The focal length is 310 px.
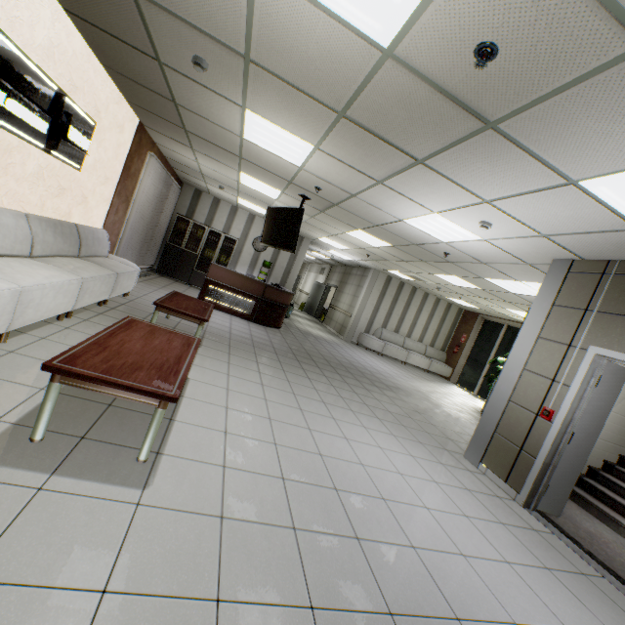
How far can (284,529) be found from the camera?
2.07m

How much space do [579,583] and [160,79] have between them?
7.01 m

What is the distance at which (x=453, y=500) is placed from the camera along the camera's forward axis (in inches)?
133

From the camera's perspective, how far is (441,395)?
31.7 ft

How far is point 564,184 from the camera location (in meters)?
2.88

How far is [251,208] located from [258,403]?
27.3 ft

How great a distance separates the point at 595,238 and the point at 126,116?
7243 mm

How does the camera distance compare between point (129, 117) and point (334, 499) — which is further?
point (129, 117)

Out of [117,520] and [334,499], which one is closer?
[117,520]

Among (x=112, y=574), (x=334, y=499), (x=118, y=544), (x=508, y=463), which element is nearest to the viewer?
(x=112, y=574)

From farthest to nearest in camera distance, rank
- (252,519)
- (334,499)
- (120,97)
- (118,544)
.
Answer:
(120,97) > (334,499) > (252,519) > (118,544)

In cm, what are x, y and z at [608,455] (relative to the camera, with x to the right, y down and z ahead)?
(511, 246, 538)

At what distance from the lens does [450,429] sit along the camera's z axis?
6.16m

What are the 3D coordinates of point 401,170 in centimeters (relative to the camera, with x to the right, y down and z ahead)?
(110, -175, 385)

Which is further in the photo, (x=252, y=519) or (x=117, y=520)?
(x=252, y=519)

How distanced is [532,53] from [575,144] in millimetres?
910

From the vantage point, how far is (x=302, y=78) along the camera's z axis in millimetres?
2859

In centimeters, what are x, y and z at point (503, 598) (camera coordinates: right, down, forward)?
(137, 205, 225)

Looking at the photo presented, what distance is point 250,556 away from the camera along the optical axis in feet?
5.86

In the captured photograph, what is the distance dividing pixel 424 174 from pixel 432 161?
1.10ft

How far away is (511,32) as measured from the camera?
175 cm

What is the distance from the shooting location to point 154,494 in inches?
76.3

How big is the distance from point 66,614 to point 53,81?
478cm
